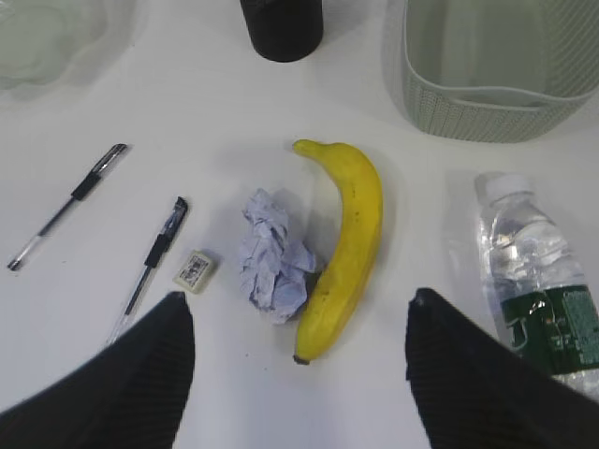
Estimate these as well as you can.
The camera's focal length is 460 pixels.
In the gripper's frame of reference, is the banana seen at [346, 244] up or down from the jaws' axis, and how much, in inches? 4.1 inches down
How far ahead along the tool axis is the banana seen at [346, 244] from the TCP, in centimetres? Approximately 21.7 centimetres
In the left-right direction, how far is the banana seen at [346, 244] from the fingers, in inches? 1.7 inches to the right
